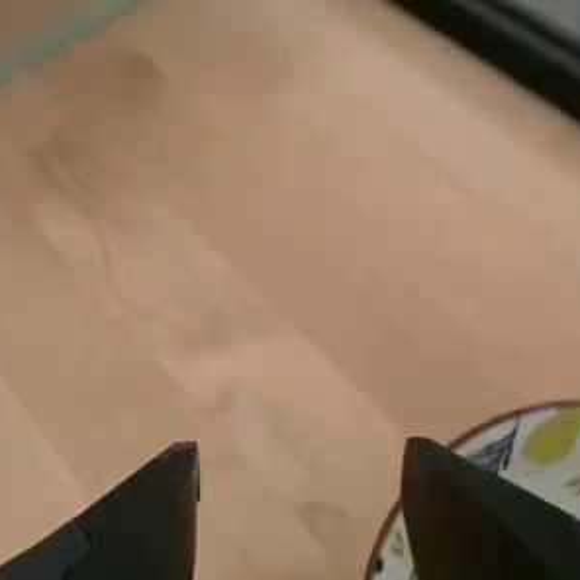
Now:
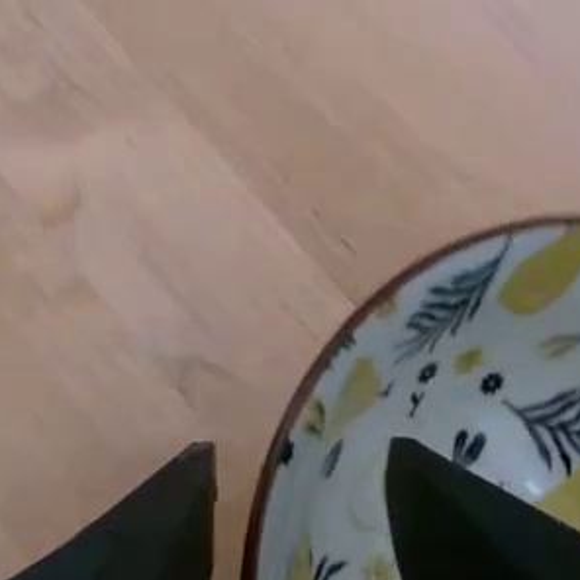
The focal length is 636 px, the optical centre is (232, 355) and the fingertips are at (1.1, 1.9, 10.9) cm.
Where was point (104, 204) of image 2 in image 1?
[249, 398]
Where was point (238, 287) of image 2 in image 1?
[344, 450]
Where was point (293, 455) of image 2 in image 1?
[384, 568]
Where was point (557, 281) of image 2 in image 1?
[563, 442]
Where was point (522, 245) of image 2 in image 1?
[528, 423]
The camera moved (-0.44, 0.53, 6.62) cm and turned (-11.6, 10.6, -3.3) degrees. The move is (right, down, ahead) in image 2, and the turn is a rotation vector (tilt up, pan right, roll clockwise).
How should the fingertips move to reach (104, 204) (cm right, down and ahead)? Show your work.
In image 1: (249, 398)
Lens distortion: small
Corrected for the turn = (249, 398) rotated by (11.6, -10.6, 3.3) degrees = (131, 266)
Parallax in y = 266 − 204 = 62 px
Pixels from centre = 266 − 355 = -89 px
Depth = (focal length × move down − pixels from centre × move ahead) / parallax = (636 × 0.53 − (-89) × 6.62) / 62 = (337.08 − (-589.18)) / 62 = 926.26 / 62 = 14.9 cm
Right of the camera = (x − centre x) × depth / focal length = (104 − 232) × 14.9 / 636 = -3.0 cm
Down from the camera = (y − centre y) × depth / focal length = (204 − 355) × 14.9 / 636 = -3.5 cm
Offset = (right, down, depth) − fingertips = (-3.0, -3.5, 14.9) − (1.1, 1.9, 10.9) = (-4.1, -5.4, 4.0) cm
Between the fingers? no
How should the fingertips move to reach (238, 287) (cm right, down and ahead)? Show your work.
In image 1: (344, 450)
Lens distortion: small
Corrected for the turn = (344, 450) rotated by (11.6, -10.6, 3.3) degrees = (223, 323)
Parallax in y = 323 − 287 = 36 px
Pixels from centre = 323 − 355 = -32 px
Depth = (focal length × move down − pixels from centre × move ahead) / parallax = (636 × 0.53 − (-32) × 6.62) / 36 = (337.08 − (-211.84)) / 36 = 548.92 / 36 = 15.2 cm
Right of the camera = (x − centre x) × depth / focal length = (238 − 232) × 15.2 / 636 = 0.1 cm
Down from the camera = (y − centre y) × depth / focal length = (287 − 355) × 15.2 / 636 = -1.6 cm
Offset = (right, down, depth) − fingertips = (0.1, -1.6, 15.2) − (1.1, 1.9, 10.9) = (-1.0, -3.5, 4.3) cm
Between the fingers? no
